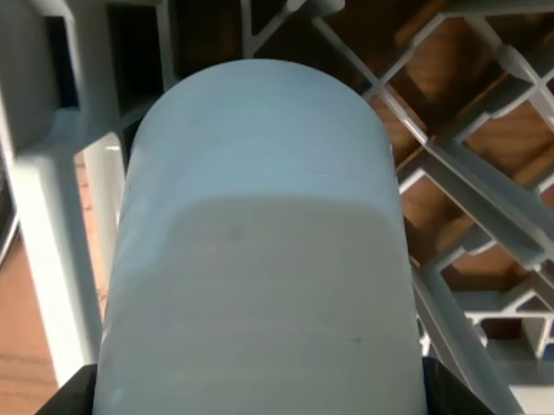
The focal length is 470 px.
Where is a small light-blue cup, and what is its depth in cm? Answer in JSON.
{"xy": [258, 249], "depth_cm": 7.8}
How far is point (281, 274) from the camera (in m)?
0.076
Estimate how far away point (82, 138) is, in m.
0.099
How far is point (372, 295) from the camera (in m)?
0.079
